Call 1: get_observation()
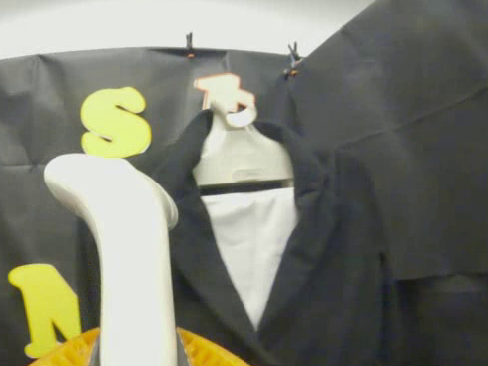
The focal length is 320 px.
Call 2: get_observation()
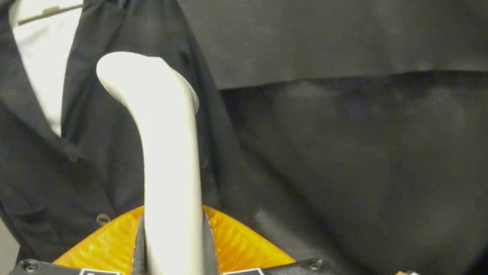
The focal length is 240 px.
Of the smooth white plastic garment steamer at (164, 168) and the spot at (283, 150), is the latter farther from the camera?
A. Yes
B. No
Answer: A
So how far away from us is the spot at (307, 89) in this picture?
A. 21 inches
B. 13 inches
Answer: A
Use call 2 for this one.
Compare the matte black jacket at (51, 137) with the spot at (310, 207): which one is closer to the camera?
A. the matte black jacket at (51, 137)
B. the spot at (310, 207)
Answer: A
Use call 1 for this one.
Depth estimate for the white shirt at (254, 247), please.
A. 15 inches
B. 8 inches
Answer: A
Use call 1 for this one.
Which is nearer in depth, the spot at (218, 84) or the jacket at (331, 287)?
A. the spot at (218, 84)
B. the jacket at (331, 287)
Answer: B
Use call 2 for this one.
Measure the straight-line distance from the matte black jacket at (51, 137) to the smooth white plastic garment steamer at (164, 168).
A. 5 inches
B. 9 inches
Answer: B
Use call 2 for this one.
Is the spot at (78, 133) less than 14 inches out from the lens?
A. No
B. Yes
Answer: B
